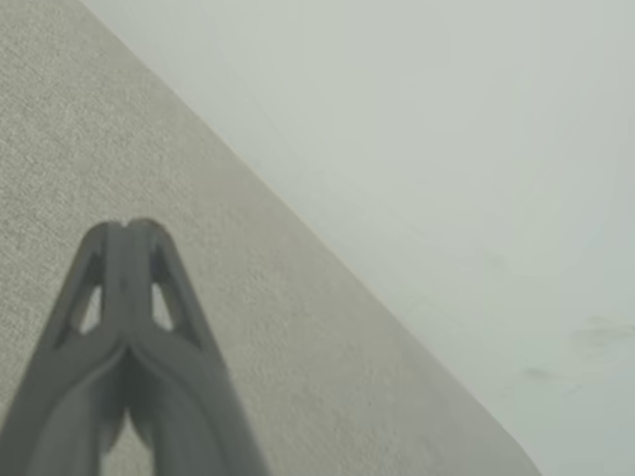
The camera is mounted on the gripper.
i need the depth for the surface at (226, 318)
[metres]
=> 0.332 m
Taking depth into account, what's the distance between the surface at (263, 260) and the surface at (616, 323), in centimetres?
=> 61.6 cm
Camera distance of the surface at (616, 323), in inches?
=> 35.2 in
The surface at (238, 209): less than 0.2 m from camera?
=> No
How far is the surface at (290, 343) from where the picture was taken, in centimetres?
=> 37.9 cm
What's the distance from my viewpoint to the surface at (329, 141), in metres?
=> 0.693 m
